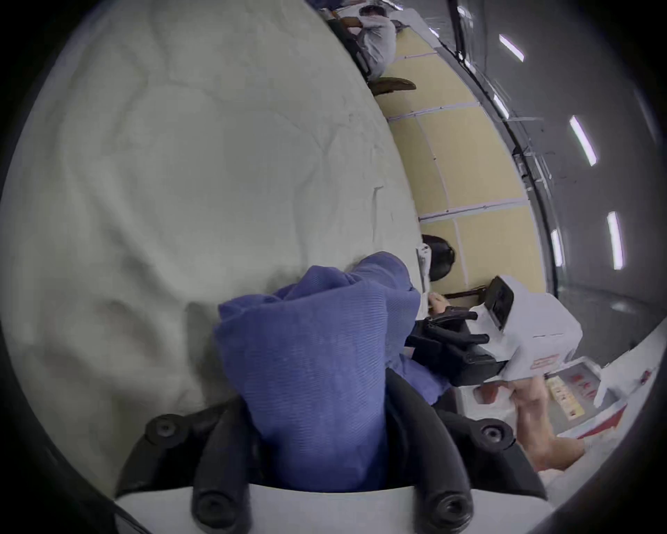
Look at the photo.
Query: Work out how far the surface at (481,184) is from the camera's viewpoint. Tell me briefly.
Result: I'd estimate 1.121 meters.
Query: Which of these two is further from the camera: the surface at (409,231), the surface at (426,126)? Tell me briefly.
Result: The more distant is the surface at (426,126).
Query: What's the distance from my viewpoint to the surface at (409,131)? Tell me briefly.
Result: The surface at (409,131) sits about 1.354 meters away.
Query: If I'm looking through this camera, how far away is the surface at (443,245)? Tell me briefly.
Result: Approximately 1.096 meters.
Query: Estimate the camera's range to the surface at (481,280). Tell me briefly.
Result: Roughly 1.150 meters from the viewpoint.
Query: What distance is the surface at (424,118) from the camera at? Tell me briefly.
Result: About 1.281 meters.
